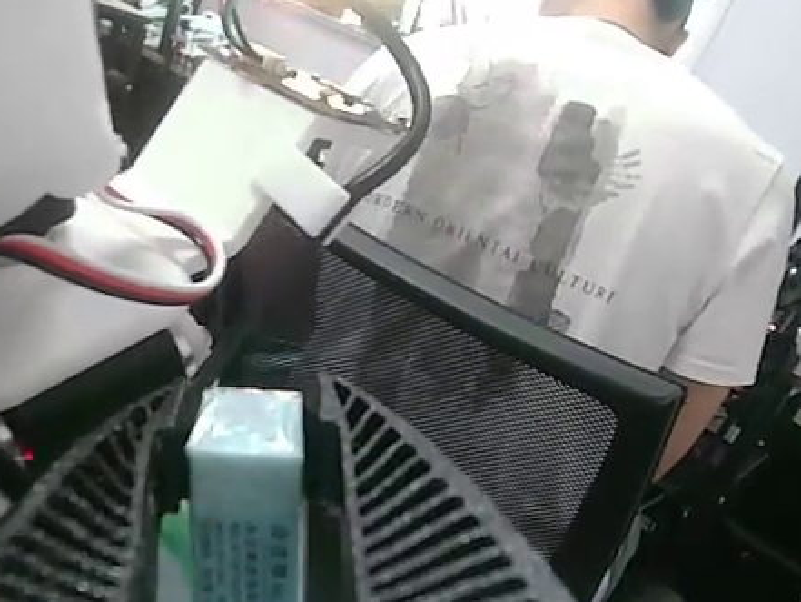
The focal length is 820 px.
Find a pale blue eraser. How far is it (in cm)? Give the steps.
Position in the image: (269, 562)
Edge pixels: (195, 563), (302, 562)
Size in the image = √((302 - 195)² + (563 - 562)²) = 107 px
True size ≈ 1.6 cm
Distance from the camera = focal length × true size / size in the image = 820 × 1.6 / 107 = 12.3 cm
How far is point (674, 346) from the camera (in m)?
0.82
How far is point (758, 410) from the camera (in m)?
1.16
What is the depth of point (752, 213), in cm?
77.1
